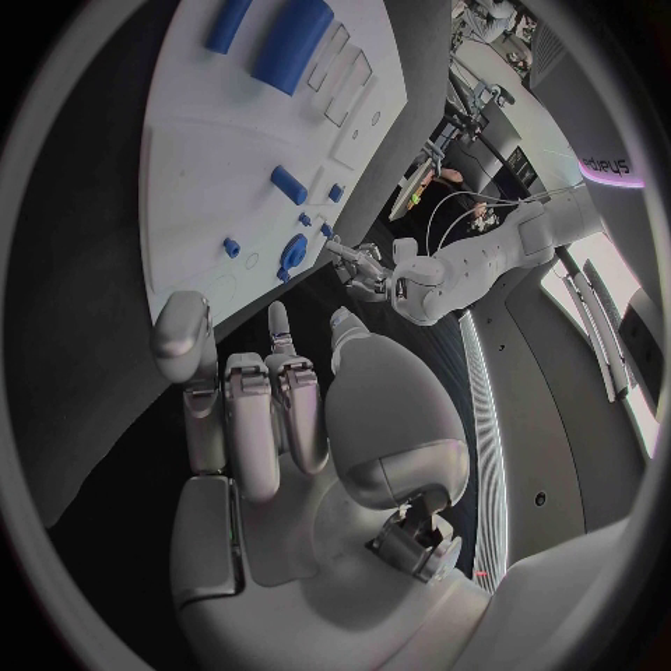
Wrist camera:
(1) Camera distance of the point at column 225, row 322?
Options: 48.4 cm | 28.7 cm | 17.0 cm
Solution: 28.7 cm
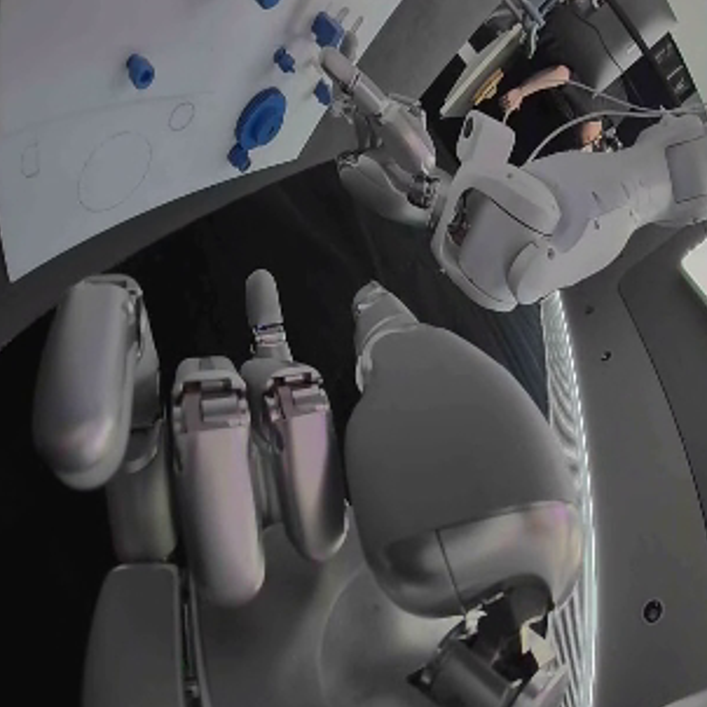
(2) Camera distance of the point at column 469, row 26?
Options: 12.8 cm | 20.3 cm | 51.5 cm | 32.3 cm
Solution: 51.5 cm
